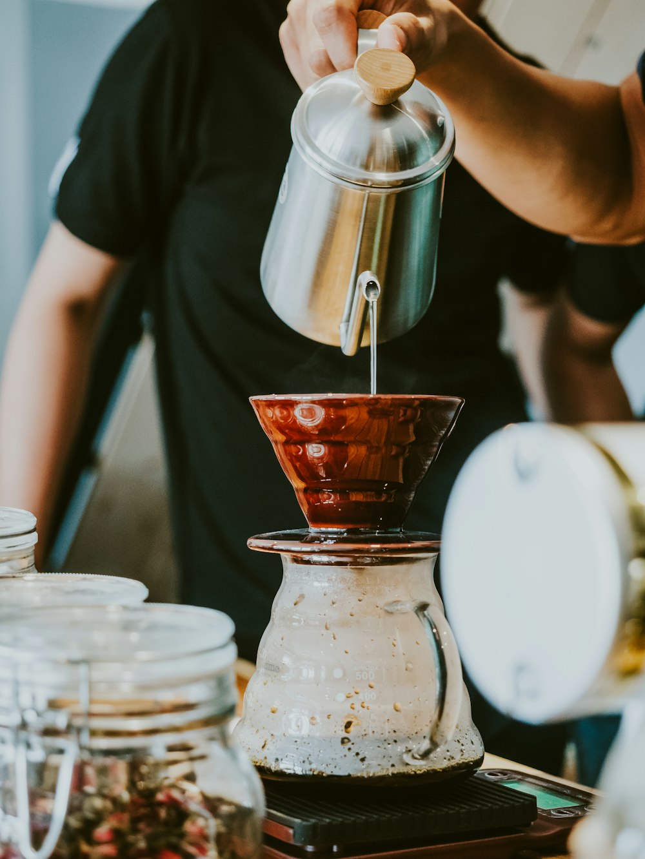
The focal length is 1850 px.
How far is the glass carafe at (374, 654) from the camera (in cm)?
94.4
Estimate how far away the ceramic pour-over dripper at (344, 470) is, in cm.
95.7
